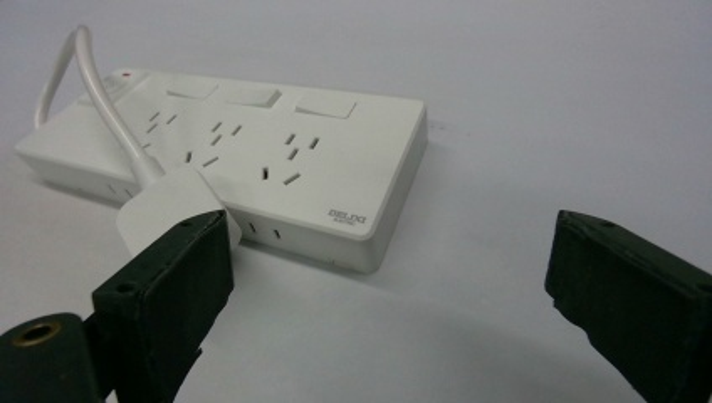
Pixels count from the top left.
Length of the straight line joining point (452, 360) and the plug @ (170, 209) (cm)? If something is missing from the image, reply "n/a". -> About 11.0cm.
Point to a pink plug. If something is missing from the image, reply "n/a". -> n/a
